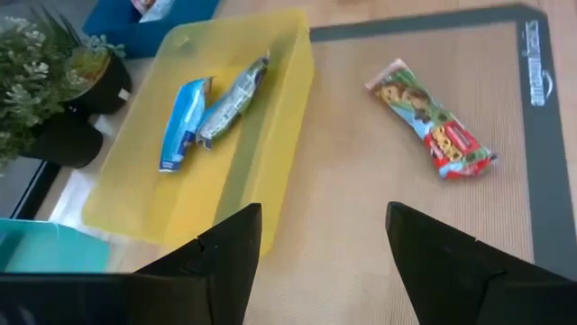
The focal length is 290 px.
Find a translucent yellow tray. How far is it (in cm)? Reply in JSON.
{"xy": [145, 212], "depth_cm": 32.6}
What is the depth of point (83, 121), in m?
0.414
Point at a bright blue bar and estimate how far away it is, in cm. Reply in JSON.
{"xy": [185, 124], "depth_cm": 34.8}
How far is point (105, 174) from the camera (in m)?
0.303
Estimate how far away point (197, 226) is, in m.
0.305
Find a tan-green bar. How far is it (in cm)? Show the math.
Position in the image: (233, 100)
Opposite edges: (197, 140), (267, 65)
Span in the image = sqrt((267 - 197)^2 + (140 - 65)^2) = 103 px
Real span ≈ 12.0 cm
Depth = focal length * real span / span in the image = 290 * 12.0 / 103 = 33.8 cm
